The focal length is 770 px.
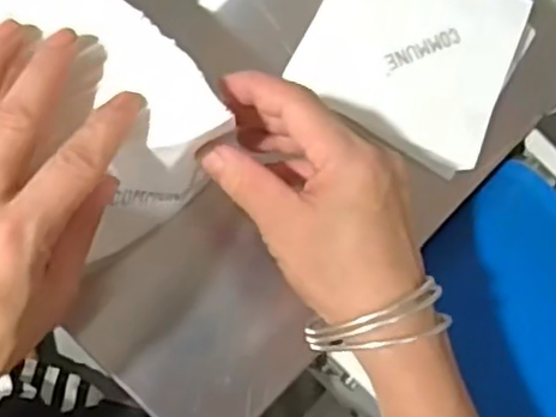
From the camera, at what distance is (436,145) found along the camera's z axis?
459 millimetres

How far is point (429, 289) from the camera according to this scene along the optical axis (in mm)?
340

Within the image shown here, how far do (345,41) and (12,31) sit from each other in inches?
8.37

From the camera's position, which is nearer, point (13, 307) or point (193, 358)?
point (13, 307)

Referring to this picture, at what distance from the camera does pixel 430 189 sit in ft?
1.577

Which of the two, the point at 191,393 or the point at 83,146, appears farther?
the point at 191,393

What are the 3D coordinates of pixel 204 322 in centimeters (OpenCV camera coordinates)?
(-4.3, 6.7, 44.8)

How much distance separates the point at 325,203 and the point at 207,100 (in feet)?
0.227

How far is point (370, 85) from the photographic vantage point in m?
0.458

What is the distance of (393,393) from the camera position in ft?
1.099

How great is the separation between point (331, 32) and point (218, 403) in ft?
0.756

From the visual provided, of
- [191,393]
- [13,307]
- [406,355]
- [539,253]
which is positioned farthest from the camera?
[539,253]

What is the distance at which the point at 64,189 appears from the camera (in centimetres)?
29.7

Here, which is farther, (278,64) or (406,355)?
(278,64)

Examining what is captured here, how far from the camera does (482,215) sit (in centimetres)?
48.9

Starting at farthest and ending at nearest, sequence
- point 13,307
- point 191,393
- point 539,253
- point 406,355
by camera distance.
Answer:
point 539,253 → point 191,393 → point 406,355 → point 13,307

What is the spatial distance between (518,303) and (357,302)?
18.8 cm

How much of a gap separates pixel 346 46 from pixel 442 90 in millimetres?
63

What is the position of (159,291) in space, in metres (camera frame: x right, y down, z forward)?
(-0.081, 0.057, 0.520)

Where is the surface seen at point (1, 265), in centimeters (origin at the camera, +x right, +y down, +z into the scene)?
(-10.4, 2.1, 28.4)

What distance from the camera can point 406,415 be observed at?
334 millimetres

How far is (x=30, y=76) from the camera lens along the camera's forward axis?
30.8 centimetres

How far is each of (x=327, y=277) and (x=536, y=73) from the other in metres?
0.246
